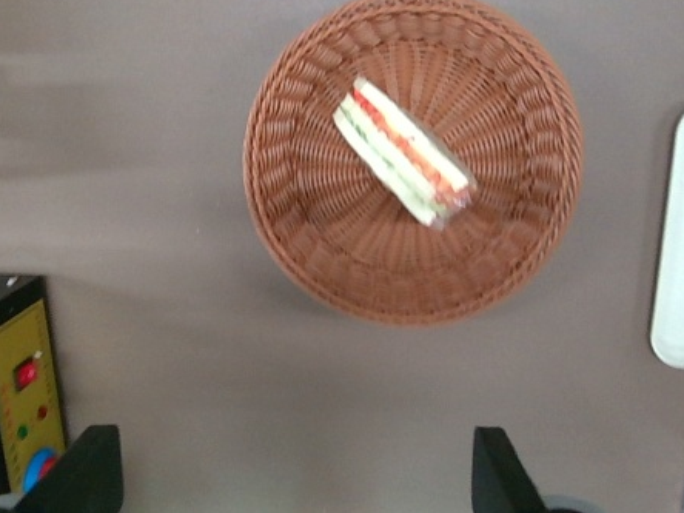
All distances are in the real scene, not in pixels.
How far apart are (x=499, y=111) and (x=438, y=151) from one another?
0.114 metres

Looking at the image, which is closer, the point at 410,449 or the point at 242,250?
the point at 242,250

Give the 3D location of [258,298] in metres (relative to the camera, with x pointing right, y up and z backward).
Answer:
(-0.087, -0.043, -0.626)

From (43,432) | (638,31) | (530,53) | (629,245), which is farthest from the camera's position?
(43,432)

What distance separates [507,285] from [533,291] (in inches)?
2.80

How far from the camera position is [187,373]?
2.158 ft

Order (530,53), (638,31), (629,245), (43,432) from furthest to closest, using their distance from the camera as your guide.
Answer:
(43,432), (629,245), (638,31), (530,53)

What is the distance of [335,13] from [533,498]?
44.3 cm

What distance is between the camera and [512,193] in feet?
1.833

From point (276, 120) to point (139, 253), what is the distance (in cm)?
21.2

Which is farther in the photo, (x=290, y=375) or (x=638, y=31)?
(x=290, y=375)

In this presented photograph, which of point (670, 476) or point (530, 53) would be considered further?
point (670, 476)

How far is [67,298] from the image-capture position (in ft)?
2.107

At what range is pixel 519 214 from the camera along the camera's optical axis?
0.556 metres

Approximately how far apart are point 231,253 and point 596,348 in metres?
0.387

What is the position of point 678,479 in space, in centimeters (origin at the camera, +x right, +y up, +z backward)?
(36.7, -24.3, -64.9)

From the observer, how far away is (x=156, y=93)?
1.873 ft

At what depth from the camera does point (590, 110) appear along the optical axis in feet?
1.784

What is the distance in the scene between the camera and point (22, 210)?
61.7cm

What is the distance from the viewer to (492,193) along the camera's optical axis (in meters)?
0.561

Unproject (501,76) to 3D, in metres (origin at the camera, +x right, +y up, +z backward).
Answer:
(0.141, 0.159, -0.523)

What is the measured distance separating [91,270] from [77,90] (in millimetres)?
184

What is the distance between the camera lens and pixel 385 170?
1.579 feet
